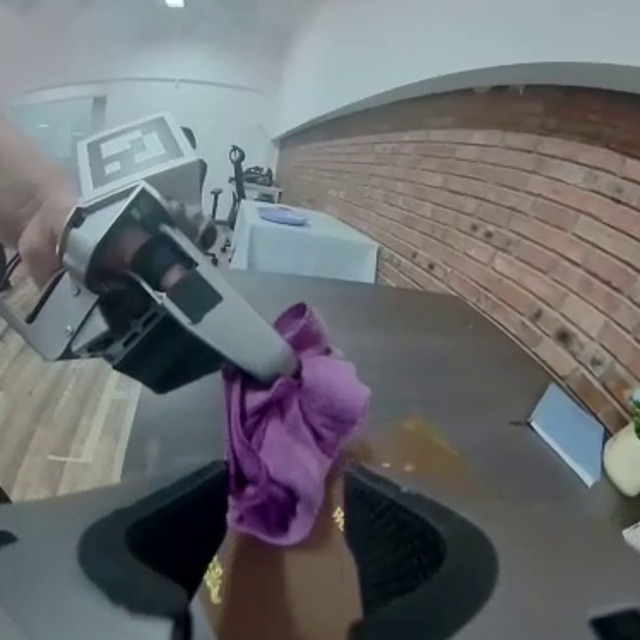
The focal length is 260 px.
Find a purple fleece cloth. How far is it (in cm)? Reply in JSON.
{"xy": [288, 430], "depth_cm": 12.5}
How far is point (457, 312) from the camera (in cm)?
60.0
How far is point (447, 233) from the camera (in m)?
0.753
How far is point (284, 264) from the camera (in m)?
1.067
